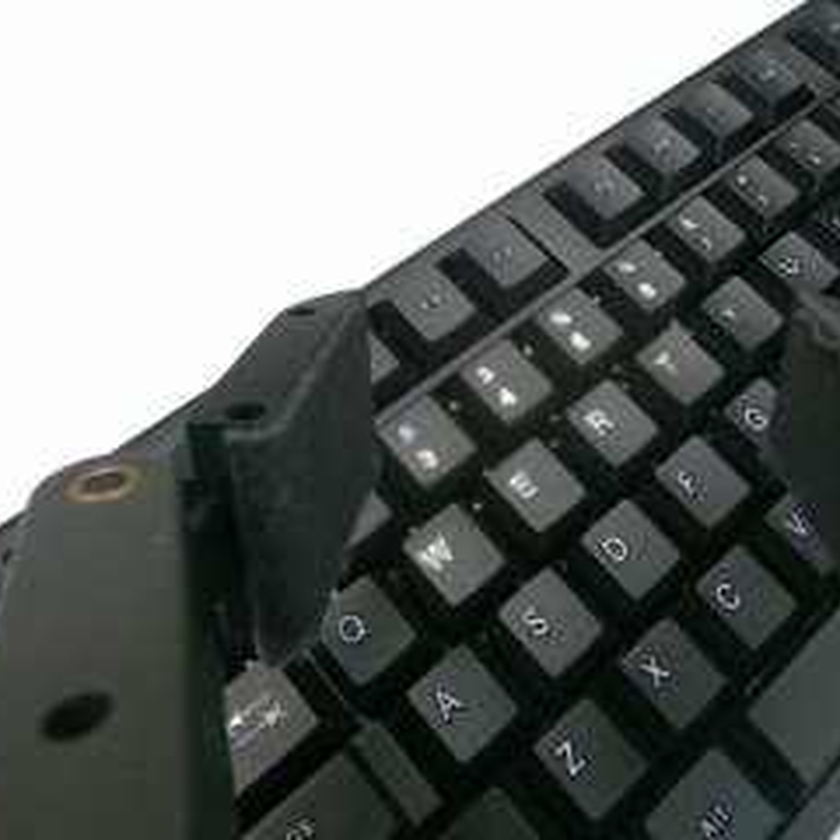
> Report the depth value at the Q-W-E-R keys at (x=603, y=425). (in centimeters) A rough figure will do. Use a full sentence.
Relative to the camera, the Q-W-E-R keys at (x=603, y=425) sits at a depth of 14 centimeters.
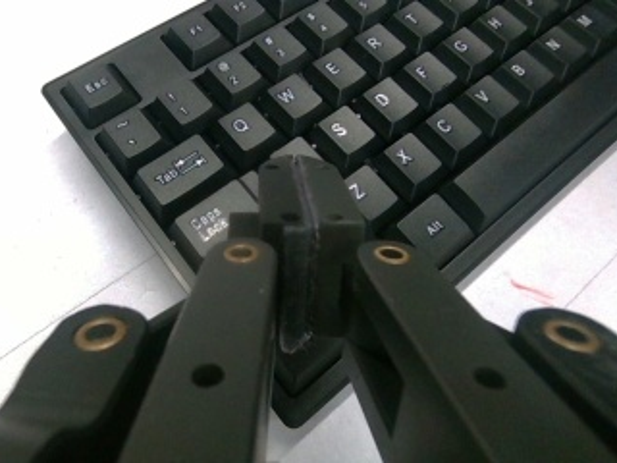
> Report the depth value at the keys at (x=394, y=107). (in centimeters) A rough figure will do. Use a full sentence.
Relative to the camera, the keys at (x=394, y=107) sits at a depth of 13 centimeters.
